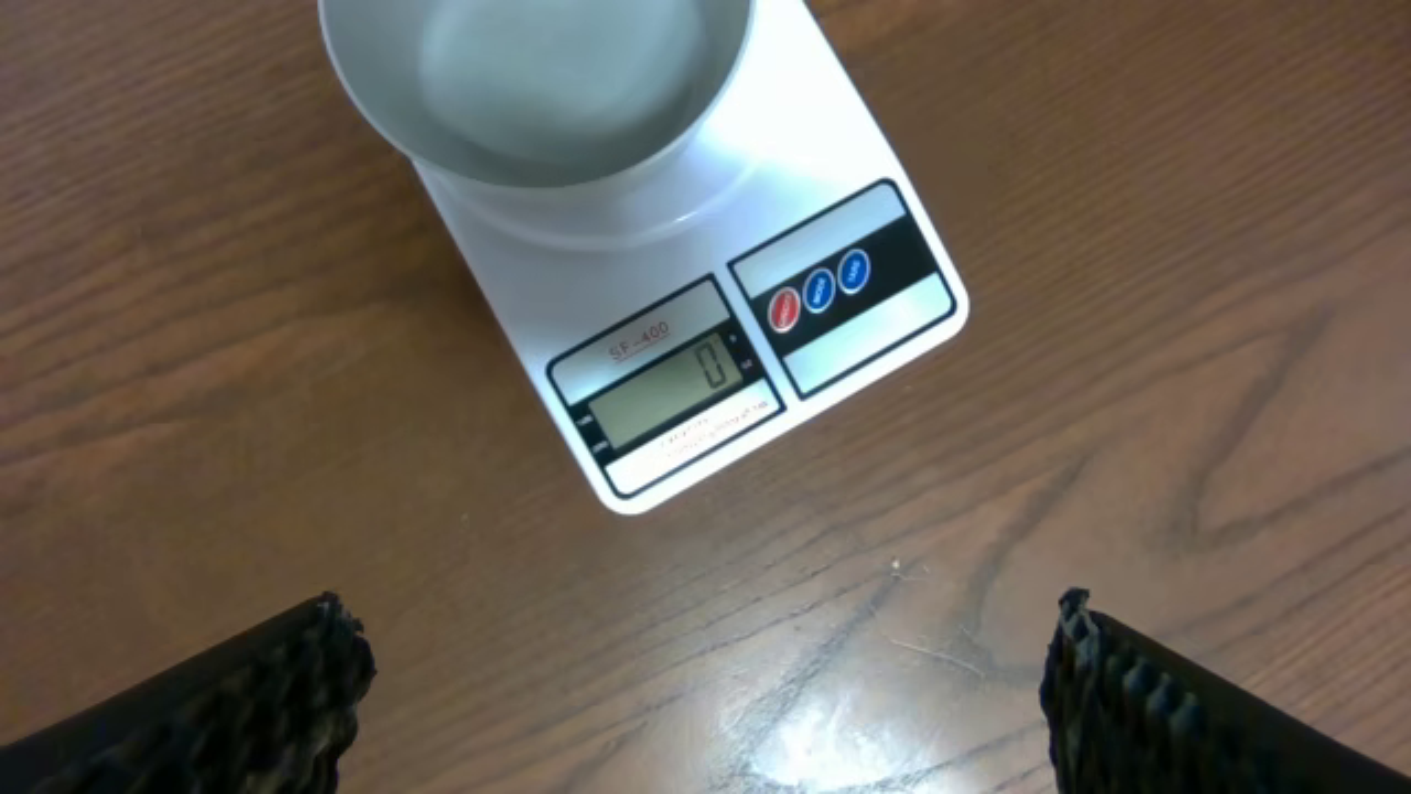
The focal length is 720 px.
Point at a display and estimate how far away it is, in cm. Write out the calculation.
Position in the image: (697, 371)
Edges: (599, 427), (729, 356)
Apparent span = √((729 - 599)² + (427 - 356)²) = 148 px
Actual span ≈ 5.1 cm
Depth = focal length · actual span / apparent span = 720 · 5.1 / 148 = 24.8 cm
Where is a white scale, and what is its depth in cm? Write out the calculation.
Position in the image: (713, 294)
Edges: (513, 348), (888, 146)
Apparent span = √((888 - 513)² + (348 - 146)²) = 426 px
Actual span ≈ 15.0 cm
Depth = focal length · actual span / apparent span = 720 · 15.0 / 426 = 25.4 cm
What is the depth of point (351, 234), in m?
0.270
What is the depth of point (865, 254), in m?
0.254
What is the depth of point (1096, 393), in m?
0.273
